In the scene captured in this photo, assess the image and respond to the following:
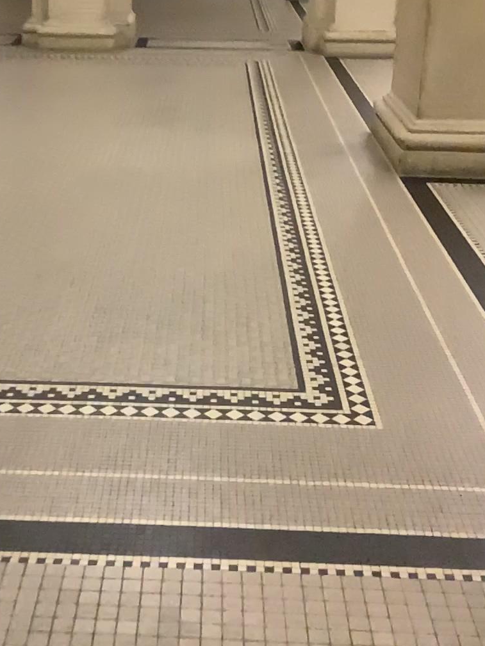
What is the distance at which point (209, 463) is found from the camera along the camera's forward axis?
277cm

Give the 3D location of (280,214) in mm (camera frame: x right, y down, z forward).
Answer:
(176, -498, 4657)

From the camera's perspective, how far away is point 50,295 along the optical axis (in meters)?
3.75

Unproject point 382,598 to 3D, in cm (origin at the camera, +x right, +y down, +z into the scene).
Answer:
(30, 59, 230)

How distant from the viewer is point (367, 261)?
13.7 feet

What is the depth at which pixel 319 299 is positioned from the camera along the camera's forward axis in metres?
3.80

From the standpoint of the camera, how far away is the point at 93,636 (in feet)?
7.05

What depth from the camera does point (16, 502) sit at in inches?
101

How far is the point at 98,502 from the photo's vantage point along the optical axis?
258 cm

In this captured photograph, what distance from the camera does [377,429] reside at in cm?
298

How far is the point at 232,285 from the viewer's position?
12.8 ft

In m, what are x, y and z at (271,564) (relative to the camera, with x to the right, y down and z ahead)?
(0.06, 0.54, 2.39)
